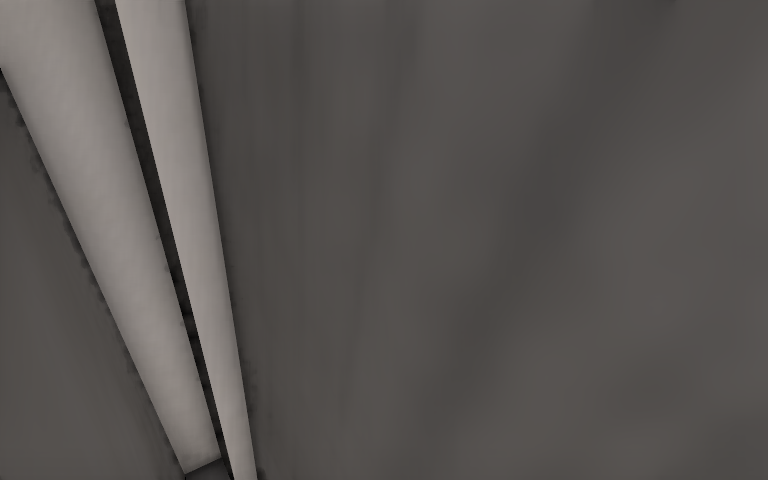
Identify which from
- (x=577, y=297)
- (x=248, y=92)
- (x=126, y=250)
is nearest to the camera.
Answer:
(x=577, y=297)

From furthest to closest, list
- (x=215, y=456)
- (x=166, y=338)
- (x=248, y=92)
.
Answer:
1. (x=215, y=456)
2. (x=166, y=338)
3. (x=248, y=92)

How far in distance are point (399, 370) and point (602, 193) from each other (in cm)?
15.6

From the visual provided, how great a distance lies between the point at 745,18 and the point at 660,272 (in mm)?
46

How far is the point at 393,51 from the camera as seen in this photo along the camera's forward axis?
0.575 feet

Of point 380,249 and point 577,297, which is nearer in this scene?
point 577,297

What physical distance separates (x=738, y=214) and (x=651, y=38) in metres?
0.03

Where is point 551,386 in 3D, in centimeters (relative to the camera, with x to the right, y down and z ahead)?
(4.2, 3.7, 15.9)

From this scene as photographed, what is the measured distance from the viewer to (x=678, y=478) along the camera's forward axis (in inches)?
5.04

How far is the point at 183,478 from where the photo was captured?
1165 millimetres

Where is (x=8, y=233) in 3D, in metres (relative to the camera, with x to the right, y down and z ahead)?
(-0.147, -0.003, 0.247)

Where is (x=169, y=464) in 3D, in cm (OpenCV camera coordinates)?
(-28.5, 29.8, 83.9)

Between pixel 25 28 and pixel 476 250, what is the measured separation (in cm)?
45.4

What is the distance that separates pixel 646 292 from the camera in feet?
0.39

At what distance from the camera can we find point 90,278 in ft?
2.08

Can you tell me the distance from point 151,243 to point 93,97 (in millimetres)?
221

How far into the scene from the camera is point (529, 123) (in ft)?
0.44

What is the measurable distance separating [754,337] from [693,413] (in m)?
0.02

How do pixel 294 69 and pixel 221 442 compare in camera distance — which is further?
pixel 221 442

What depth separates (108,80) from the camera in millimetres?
542

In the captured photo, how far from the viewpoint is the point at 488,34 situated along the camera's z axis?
135 mm

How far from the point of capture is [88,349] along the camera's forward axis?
14.86 inches

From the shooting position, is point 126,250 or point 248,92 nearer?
point 248,92
